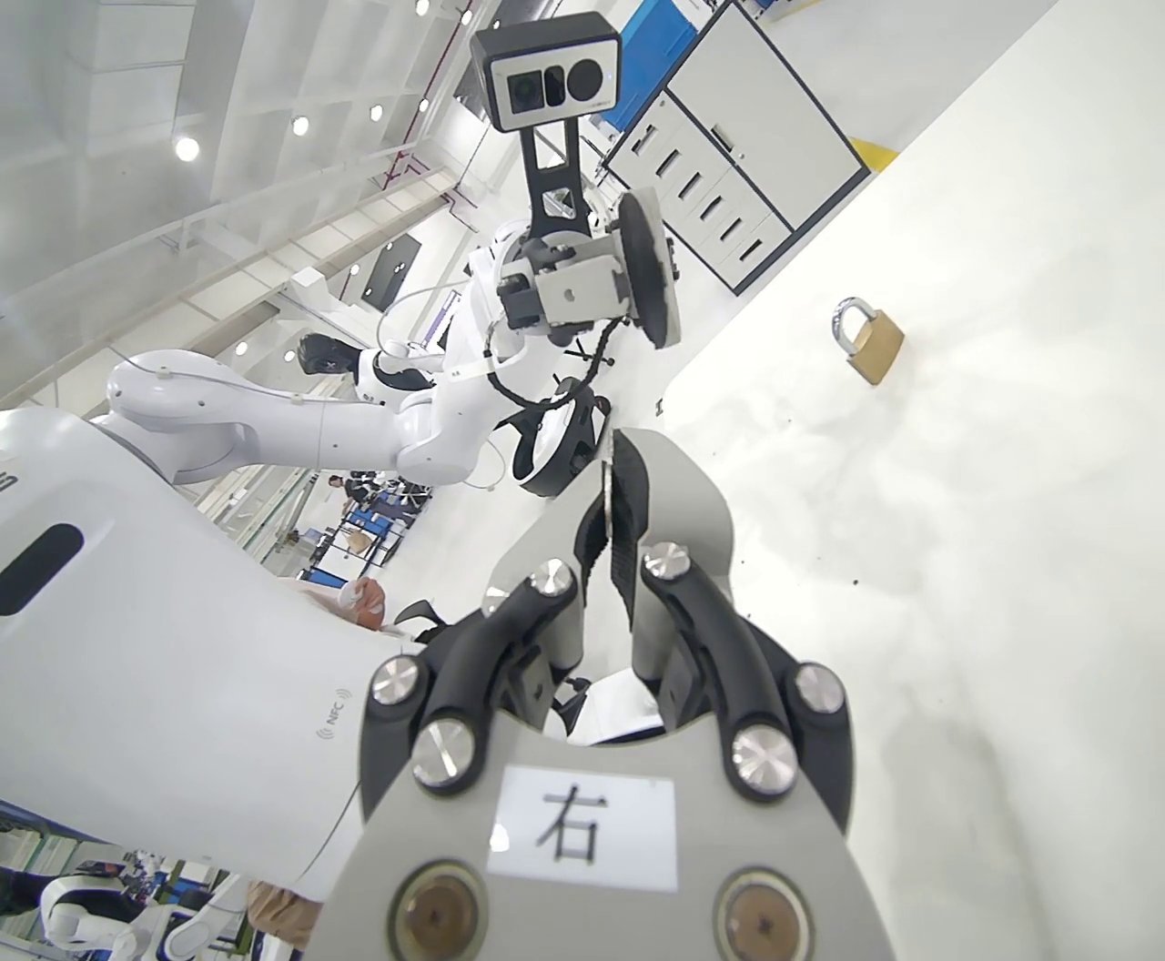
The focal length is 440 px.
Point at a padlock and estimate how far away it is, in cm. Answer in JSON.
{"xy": [868, 340], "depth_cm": 31.1}
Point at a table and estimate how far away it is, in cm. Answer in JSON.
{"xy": [1002, 474], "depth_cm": 22.3}
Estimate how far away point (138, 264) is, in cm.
326.9
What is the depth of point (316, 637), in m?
0.35
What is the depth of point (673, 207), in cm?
183.5
